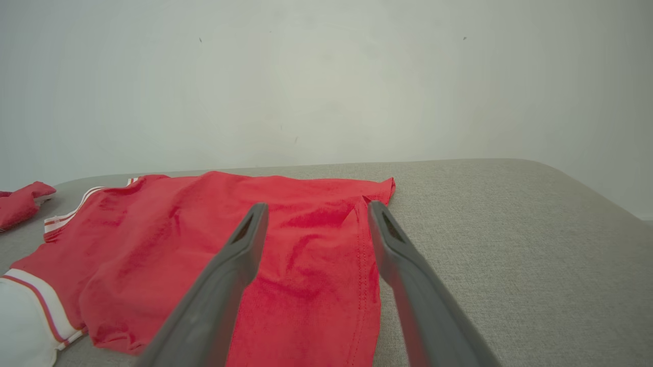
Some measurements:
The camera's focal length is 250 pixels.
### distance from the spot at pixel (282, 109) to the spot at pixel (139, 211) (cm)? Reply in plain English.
Roughly 39.6 centimetres.

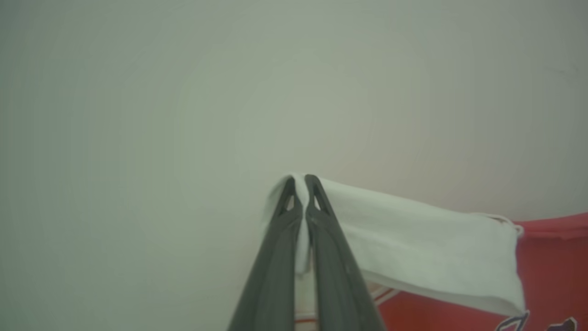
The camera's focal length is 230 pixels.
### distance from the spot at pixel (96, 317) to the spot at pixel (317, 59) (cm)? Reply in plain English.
Roughly 30.3 centimetres.

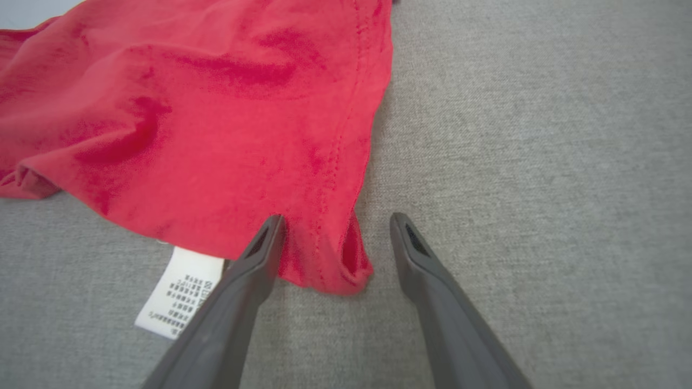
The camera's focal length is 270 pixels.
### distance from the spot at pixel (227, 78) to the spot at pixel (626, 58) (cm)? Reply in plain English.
Roughly 19.4 centimetres.

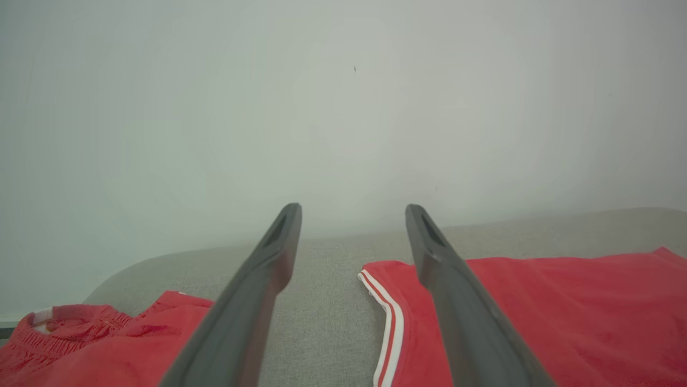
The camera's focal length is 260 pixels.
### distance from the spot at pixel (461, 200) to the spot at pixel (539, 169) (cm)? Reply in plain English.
Roughly 19.0 centimetres.

